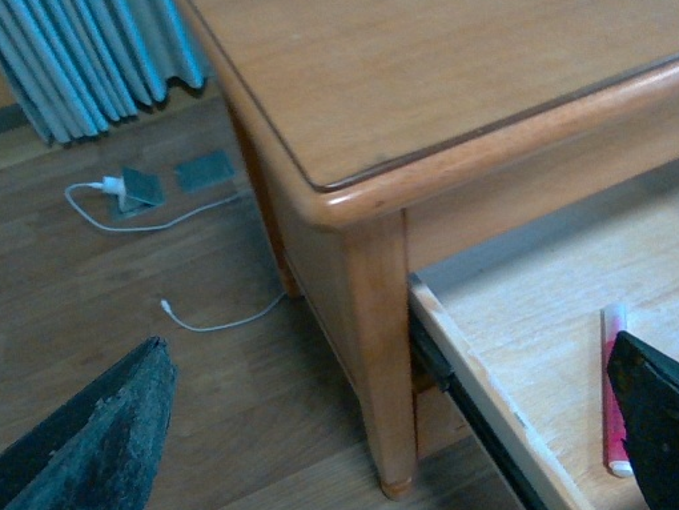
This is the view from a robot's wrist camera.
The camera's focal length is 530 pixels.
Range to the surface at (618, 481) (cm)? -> 32.9 cm.
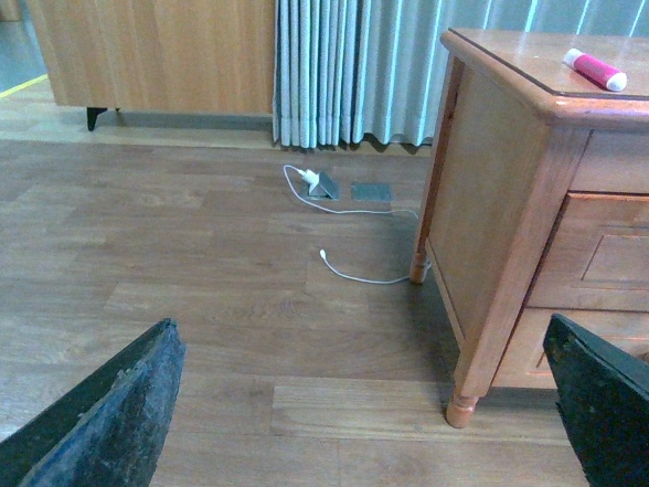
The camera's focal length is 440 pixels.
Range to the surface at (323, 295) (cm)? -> 94.0 cm.
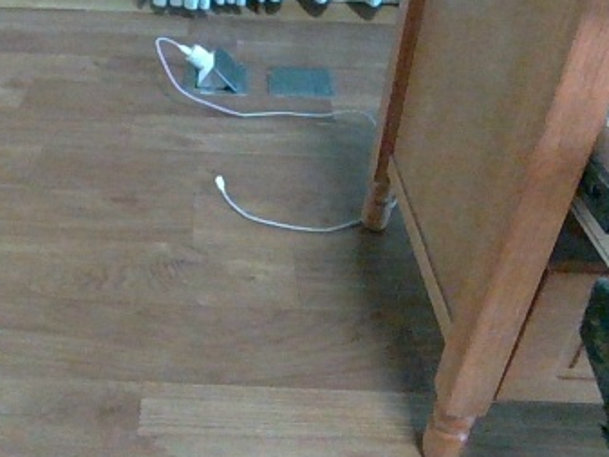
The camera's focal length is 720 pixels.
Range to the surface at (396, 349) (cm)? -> 84.4 cm.
